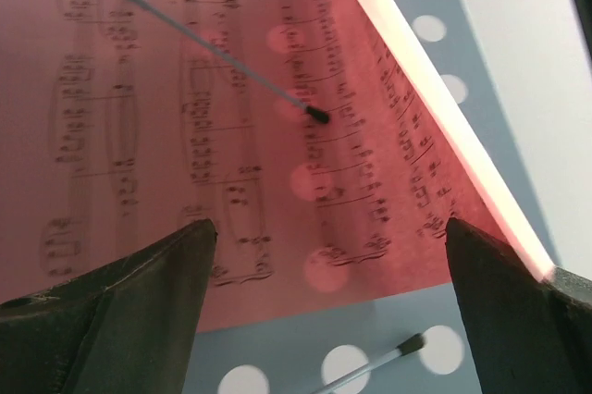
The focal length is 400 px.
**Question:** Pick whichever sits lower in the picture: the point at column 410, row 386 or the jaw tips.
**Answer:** the point at column 410, row 386

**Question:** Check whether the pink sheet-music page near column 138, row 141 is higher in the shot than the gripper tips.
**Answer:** yes

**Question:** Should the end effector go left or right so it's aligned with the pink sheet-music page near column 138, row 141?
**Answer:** left

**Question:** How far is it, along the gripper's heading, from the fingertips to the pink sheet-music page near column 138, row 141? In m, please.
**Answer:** 0.066

